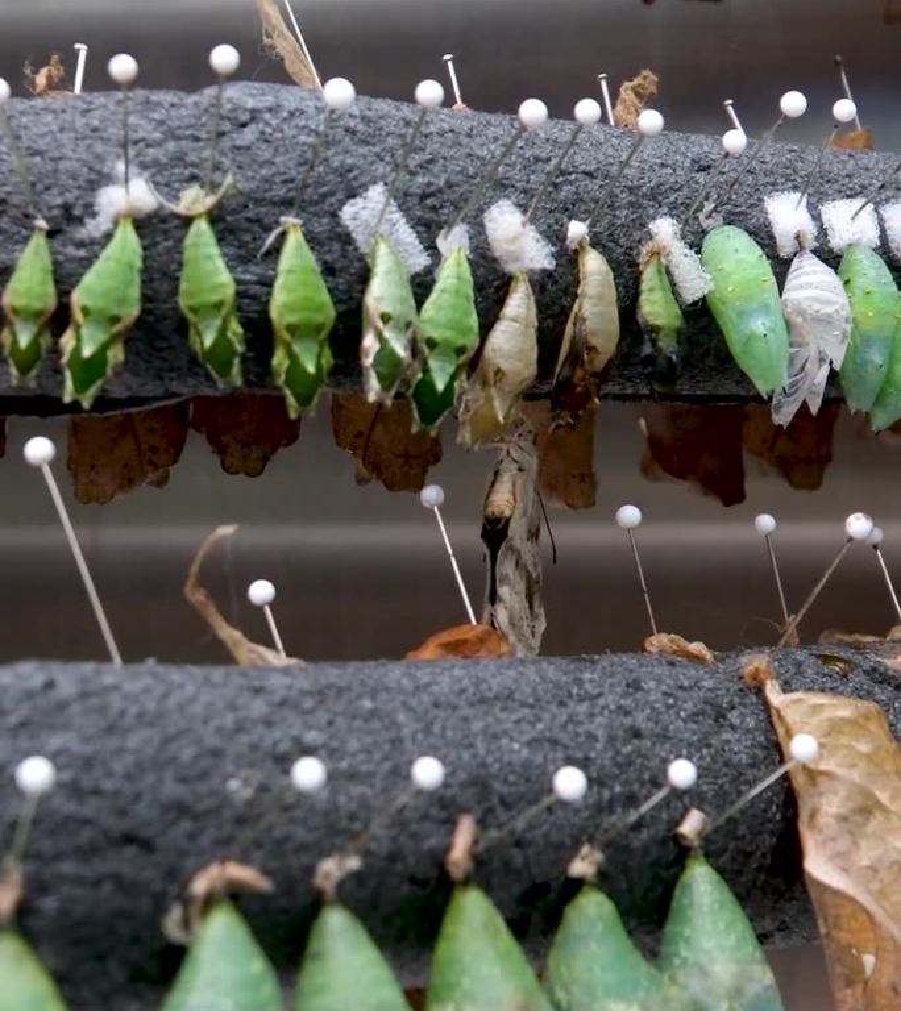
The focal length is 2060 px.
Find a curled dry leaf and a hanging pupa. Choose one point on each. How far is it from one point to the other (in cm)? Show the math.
Curled dry leaf: pixel (848, 839), depth ≈ 30.0 cm
Hanging pupa: pixel (747, 306), depth ≈ 31.8 cm
Offset in the image plane ≈ 8.0 cm
Depth offset = 31.8 - 30.0 = 1.8 cm
Distance = √(offset in the image plane² + depth offset²) = √(8.0² + 1.8²) = 8.2 cm
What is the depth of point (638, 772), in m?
0.297
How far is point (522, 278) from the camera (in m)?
0.314
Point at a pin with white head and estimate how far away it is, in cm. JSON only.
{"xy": [44, 460], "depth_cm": 29.2}
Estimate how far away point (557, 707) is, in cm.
29.8
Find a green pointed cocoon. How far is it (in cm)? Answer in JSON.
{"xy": [299, 323], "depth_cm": 29.6}
